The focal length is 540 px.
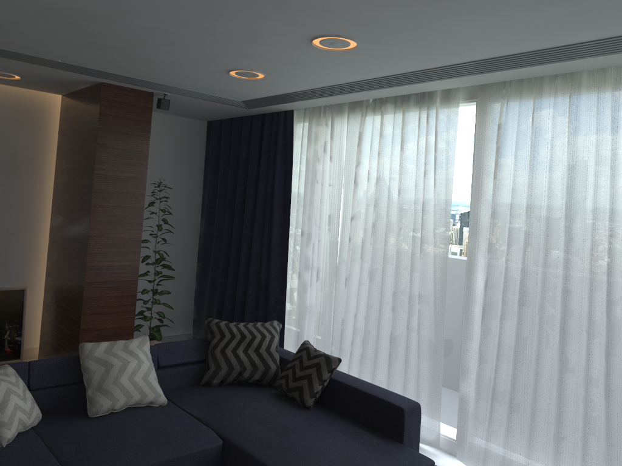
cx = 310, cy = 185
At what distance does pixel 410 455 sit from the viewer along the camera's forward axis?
3.01m

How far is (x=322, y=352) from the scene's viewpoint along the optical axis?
12.3 feet

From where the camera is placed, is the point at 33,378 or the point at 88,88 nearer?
the point at 33,378

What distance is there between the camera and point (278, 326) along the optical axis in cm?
418

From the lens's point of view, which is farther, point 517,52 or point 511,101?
point 511,101

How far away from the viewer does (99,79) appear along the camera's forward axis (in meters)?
4.30

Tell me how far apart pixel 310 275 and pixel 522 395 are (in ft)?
7.01

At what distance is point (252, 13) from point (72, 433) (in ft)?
8.07

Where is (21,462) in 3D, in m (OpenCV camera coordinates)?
(-1.41, 1.35, 2.62)

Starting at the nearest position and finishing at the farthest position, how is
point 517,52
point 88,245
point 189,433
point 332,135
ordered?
point 517,52, point 189,433, point 88,245, point 332,135

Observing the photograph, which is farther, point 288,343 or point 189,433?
point 288,343

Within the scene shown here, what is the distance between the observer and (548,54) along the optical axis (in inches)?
112

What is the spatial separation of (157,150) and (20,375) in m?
3.07

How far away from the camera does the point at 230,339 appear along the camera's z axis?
3.97 metres

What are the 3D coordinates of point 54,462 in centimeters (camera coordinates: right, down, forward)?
(-127, 138, 267)

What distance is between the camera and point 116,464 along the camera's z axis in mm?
2685

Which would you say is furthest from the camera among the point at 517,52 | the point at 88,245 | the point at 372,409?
the point at 88,245

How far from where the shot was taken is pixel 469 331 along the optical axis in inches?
141

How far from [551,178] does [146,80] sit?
3.02 m

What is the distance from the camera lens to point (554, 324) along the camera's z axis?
3.20 meters

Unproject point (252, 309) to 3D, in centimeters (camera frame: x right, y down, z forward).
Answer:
(-58, 124, 534)

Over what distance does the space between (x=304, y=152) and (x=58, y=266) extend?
8.12 feet

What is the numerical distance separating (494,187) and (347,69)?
1215 mm
